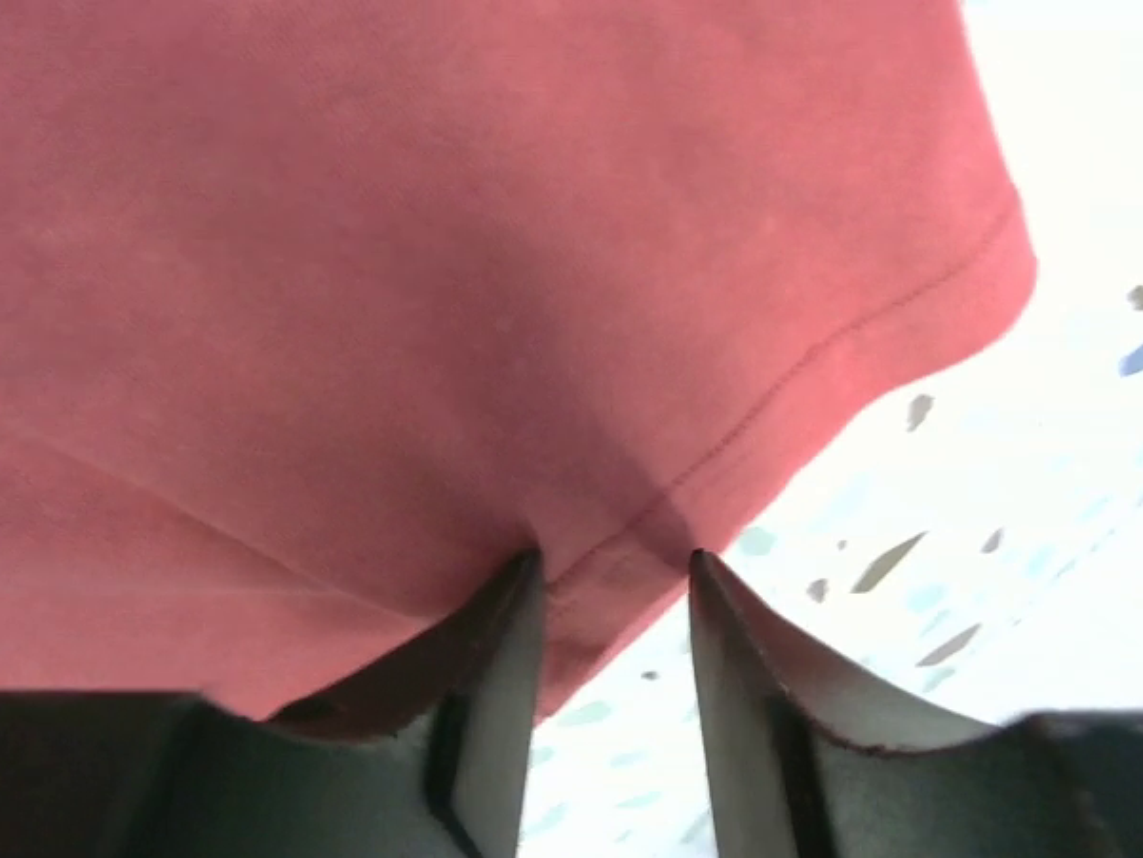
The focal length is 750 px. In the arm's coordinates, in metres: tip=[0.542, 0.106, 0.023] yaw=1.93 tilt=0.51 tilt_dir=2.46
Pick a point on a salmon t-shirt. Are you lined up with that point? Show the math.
Salmon t-shirt: pixel (388, 295)
Going straight down, the gripper lands at: (608, 554)
Gap right in the image ≈ -0.032 m
Gap up in the image ≈ 0.059 m
Image right, in the arm's axes = (cos(yaw), sin(yaw)) = (cos(1.93), sin(1.93)) = (-0.352, 0.936)
Image up, in the arm's axes = (-sin(yaw), cos(yaw)) = (-0.936, -0.352)
Move = gap right * image right + gap up * image up = -0.032 * (-0.352, 0.936) + 0.059 * (-0.936, -0.352) = (-0.044, -0.051) m
New position = tip + move = (0.542, 0.106) + (-0.044, -0.051) = (0.498, 0.055) m
Distance to move = sqrt((-0.044)^2 + (-0.051)^2) = 0.067 m
Lined up (within 0.02 m)? 0.067 >= 0.02, so no
